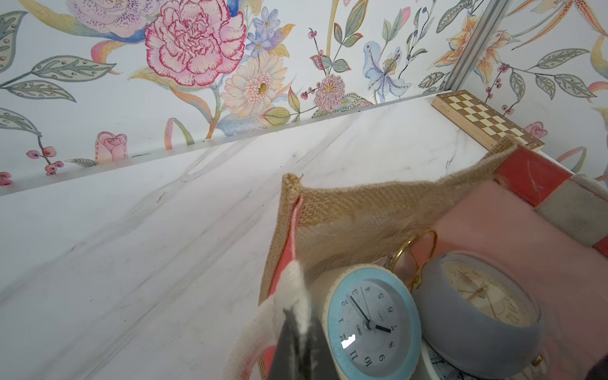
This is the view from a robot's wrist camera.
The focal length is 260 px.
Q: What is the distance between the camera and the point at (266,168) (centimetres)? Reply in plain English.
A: From the viewpoint of this photo, the point at (266,168) is 47.3 cm away.
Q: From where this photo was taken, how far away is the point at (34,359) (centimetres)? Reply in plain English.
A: The point at (34,359) lies at roughly 26.1 cm from the camera.
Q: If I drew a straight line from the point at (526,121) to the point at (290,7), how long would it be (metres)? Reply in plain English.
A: The vector from the point at (526,121) to the point at (290,7) has a length of 0.691 m.
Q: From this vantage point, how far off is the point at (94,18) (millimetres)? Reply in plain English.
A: The point at (94,18) lies at roughly 331 mm from the camera.
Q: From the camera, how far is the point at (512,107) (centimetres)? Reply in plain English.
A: The point at (512,107) is at a depth of 73.0 cm.
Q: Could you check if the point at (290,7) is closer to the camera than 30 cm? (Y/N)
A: N
